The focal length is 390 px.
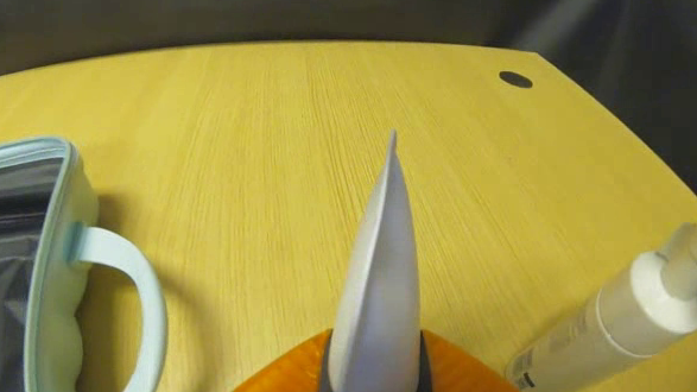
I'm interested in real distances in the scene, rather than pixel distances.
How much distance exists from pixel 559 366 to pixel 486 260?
5.15 inches

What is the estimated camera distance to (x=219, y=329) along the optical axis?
0.710ft

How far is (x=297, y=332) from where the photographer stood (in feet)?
0.723

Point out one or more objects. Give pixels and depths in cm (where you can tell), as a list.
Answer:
- wooden desk (291, 139): 36.2 cm
- white pump bottle (647, 305): 9.8 cm
- pale tube (378, 305)

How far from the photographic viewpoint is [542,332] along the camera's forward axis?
22.0 cm

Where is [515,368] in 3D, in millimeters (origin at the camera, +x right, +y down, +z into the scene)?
(93, 114, 182)

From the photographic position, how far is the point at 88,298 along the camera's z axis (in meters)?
0.213

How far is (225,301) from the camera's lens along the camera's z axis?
232 millimetres

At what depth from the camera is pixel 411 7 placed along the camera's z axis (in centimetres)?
53.5

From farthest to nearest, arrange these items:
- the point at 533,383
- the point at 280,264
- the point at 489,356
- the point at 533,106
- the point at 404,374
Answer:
the point at 533,106 > the point at 280,264 > the point at 489,356 > the point at 533,383 > the point at 404,374

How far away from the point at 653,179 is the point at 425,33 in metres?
0.444

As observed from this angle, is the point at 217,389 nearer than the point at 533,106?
Yes

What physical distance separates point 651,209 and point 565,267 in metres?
0.169

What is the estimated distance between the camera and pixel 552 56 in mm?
623

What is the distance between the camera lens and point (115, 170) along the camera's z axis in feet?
1.031

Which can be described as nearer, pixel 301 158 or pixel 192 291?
pixel 192 291

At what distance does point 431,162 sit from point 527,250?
0.426ft

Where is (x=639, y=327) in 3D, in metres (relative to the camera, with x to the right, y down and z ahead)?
(0.104, 0.056, 0.100)
